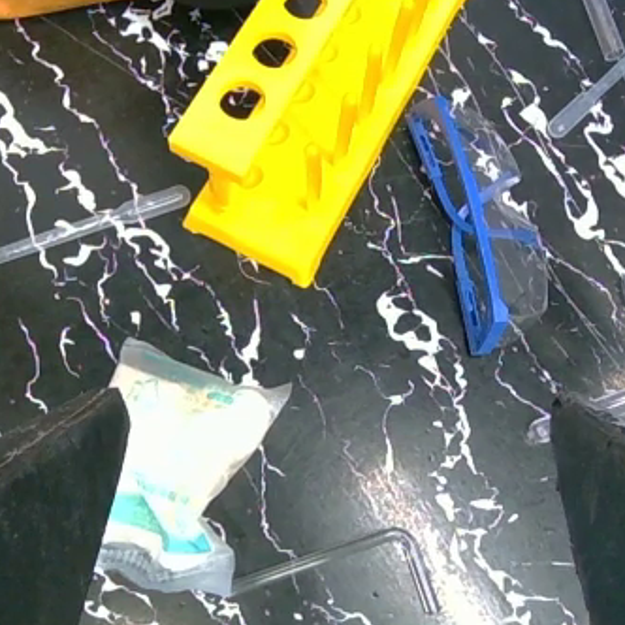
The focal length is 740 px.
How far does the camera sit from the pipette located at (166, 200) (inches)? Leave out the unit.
16.3
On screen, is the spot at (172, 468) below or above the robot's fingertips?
below
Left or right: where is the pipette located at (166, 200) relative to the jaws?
left
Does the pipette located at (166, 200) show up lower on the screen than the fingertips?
no
